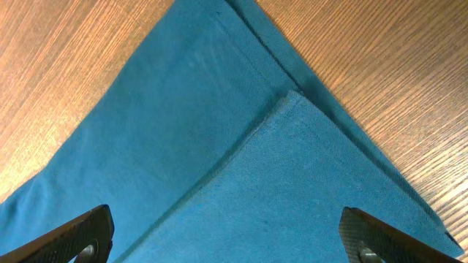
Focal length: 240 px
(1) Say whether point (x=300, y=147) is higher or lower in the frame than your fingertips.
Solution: higher
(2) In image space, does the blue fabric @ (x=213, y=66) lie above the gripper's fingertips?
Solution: yes
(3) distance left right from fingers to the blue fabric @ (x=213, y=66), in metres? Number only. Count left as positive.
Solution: 0.018
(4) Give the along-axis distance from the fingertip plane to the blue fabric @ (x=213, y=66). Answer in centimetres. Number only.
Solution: 16.3
